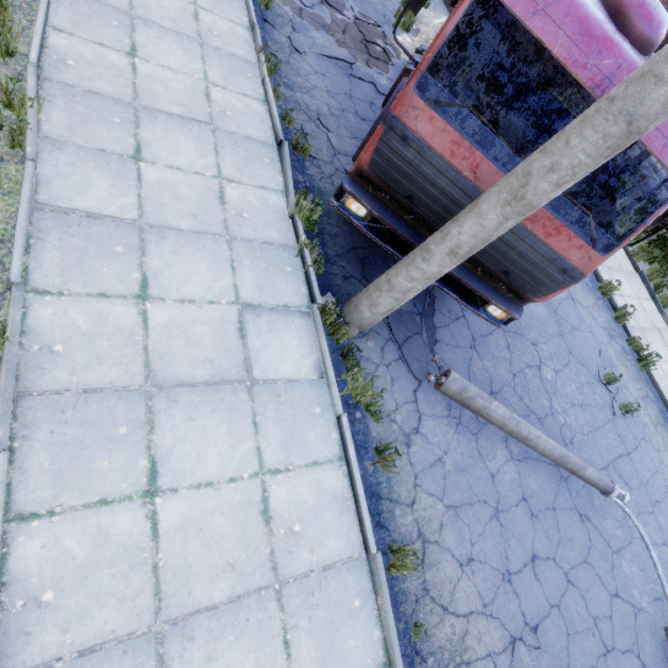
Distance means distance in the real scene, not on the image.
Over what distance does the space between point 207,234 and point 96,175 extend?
4.32 feet

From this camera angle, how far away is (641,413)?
27.3 ft

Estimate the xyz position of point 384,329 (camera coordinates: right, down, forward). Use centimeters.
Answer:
(75, -7, 576)

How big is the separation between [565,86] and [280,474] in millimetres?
9965

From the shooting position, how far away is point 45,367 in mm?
3587

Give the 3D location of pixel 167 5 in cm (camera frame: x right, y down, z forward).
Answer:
(-274, -541, 674)

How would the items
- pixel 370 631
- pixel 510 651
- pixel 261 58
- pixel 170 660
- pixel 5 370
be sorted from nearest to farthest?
pixel 170 660, pixel 5 370, pixel 370 631, pixel 510 651, pixel 261 58

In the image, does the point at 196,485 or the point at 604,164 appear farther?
the point at 604,164

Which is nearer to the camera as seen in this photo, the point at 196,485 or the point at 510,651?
the point at 196,485

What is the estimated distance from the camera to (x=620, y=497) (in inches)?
246

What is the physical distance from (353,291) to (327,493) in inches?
113

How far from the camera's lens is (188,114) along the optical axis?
5800 millimetres

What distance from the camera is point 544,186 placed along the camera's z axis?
310 centimetres

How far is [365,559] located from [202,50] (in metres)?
7.88

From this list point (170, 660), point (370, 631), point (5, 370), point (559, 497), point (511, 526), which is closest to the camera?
point (170, 660)

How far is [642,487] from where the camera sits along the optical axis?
7.10m

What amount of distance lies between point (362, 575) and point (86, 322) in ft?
12.3

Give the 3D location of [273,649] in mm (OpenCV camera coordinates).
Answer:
(-521, 2759, 3391)

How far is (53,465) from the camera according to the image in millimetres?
3293

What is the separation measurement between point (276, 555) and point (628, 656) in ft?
17.6

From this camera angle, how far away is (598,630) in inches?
201

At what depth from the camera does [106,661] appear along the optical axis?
2.90 m

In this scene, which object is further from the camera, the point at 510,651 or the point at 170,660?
the point at 510,651
